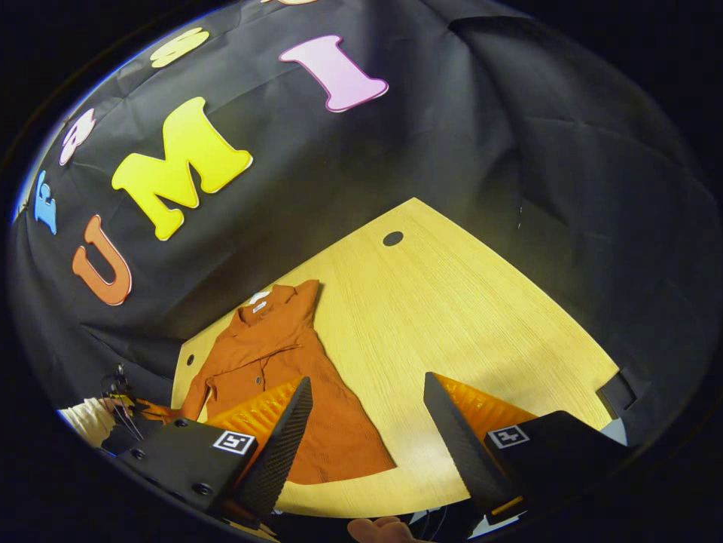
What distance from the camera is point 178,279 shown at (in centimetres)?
59.6

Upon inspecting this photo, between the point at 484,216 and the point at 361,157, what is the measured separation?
46.4 cm

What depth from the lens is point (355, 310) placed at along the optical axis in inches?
19.77

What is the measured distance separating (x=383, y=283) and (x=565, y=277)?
0.676m

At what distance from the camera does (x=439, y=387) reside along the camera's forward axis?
0.391 ft

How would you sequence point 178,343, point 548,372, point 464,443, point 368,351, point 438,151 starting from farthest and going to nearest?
point 178,343 → point 438,151 → point 368,351 → point 548,372 → point 464,443

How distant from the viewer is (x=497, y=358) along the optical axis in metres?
0.280

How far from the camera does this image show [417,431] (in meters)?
0.260

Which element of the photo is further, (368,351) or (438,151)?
(438,151)

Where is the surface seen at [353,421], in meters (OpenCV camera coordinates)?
(-0.013, 0.260, 0.305)

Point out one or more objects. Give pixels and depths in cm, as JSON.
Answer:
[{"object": "black cloth wall", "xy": [456, 128], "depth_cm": 52.5}, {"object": "garment", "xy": [282, 362], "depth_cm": 46.9}]

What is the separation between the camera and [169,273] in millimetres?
570

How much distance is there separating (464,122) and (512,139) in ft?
0.563

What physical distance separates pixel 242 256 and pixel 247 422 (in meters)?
0.650

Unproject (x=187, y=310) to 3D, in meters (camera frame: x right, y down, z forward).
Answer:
(-0.624, 0.152, 0.694)

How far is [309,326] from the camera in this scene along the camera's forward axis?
51.6 centimetres

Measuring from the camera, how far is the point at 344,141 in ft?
1.706
